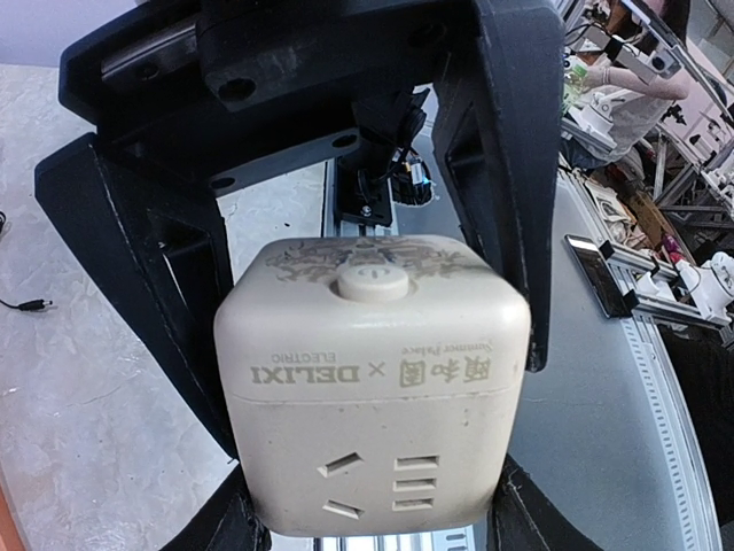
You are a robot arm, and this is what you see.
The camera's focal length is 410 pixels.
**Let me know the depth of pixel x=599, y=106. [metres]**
About 1.068 metres.

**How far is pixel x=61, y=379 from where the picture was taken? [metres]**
About 0.241 metres.

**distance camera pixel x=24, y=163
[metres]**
About 0.336 metres.

